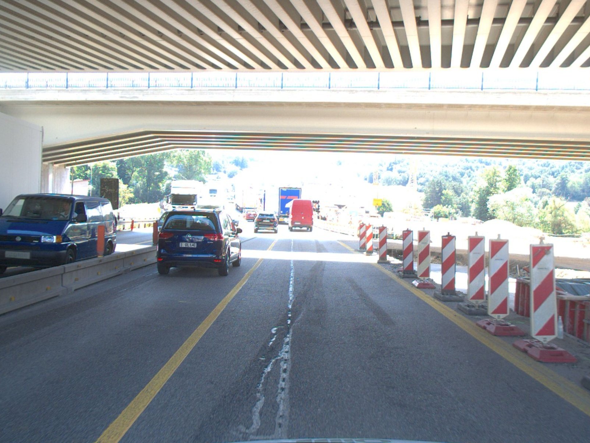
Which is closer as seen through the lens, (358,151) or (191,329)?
(191,329)

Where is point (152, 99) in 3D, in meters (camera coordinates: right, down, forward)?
(-7.43, -6.06, 31.27)

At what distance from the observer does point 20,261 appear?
45.3 feet

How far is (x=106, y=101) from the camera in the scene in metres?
31.9

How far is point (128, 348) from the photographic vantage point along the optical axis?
22.9 ft

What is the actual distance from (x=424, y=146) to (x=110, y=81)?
1817cm

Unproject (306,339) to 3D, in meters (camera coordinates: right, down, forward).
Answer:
(0.15, 1.43, 7.61)

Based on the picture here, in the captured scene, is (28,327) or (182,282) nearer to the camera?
(28,327)

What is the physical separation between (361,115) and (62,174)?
81.6ft

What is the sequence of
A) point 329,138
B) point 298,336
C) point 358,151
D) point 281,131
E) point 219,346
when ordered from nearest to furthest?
point 219,346 < point 298,336 < point 281,131 < point 329,138 < point 358,151

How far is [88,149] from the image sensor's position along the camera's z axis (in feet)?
126

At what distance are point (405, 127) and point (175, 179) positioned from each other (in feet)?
95.0

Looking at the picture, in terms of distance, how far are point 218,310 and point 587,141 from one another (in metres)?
26.0

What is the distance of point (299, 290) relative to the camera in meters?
12.7

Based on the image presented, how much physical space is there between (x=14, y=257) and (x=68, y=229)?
1284mm

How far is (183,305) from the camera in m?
10.2

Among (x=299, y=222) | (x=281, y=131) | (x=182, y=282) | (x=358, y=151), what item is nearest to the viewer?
(x=182, y=282)

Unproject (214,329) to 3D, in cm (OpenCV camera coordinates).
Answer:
(-110, 141, 820)

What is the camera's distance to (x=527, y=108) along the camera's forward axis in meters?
27.8

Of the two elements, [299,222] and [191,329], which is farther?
[299,222]

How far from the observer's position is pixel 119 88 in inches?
1313

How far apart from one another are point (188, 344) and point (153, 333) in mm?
927

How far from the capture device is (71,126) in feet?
112
